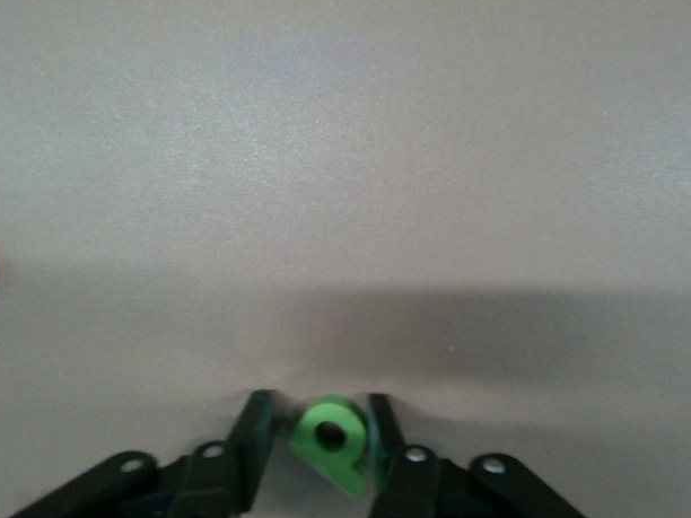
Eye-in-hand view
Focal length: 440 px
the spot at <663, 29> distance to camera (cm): 14.0
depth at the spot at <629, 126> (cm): 14.3
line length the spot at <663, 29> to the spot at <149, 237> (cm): 18.7
